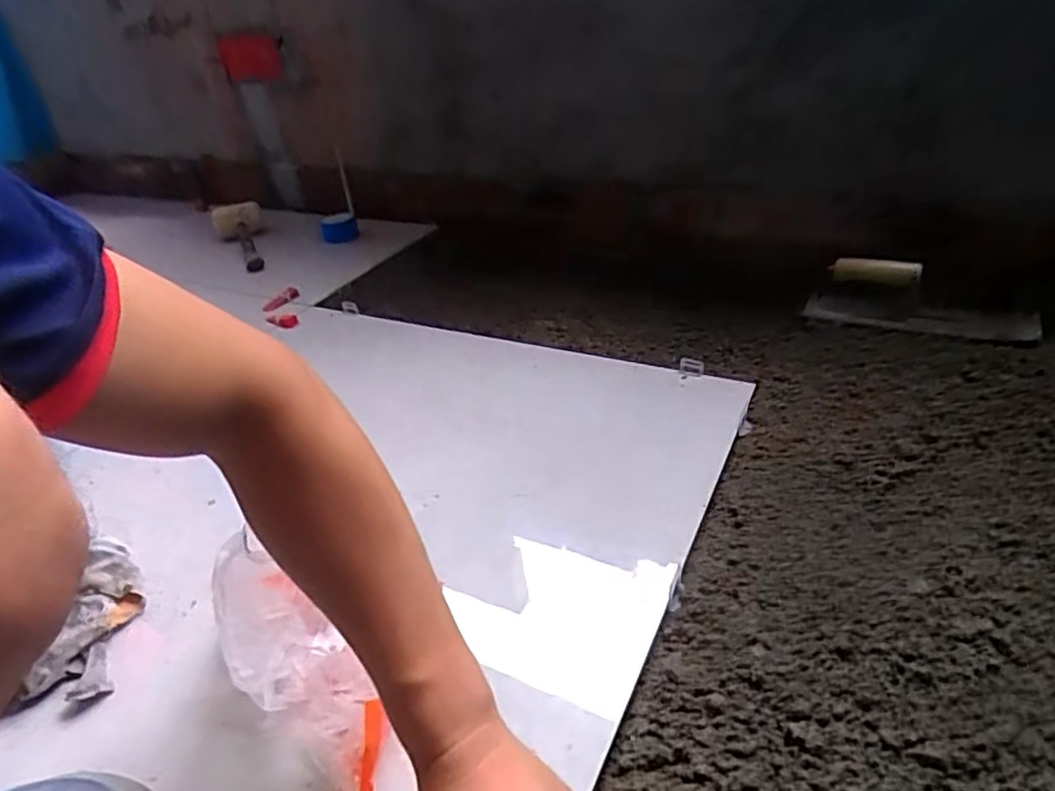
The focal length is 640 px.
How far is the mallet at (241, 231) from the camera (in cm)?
135.6
